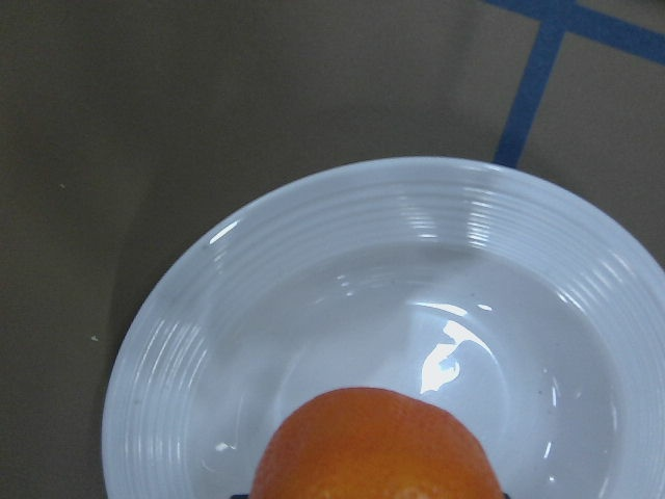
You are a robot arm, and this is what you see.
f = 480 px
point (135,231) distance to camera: 18.5 centimetres
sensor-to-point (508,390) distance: 19.5 centimetres
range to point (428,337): 19.0 centimetres
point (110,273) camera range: 18.9 centimetres
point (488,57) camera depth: 18.0 centimetres
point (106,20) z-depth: 17.1 centimetres
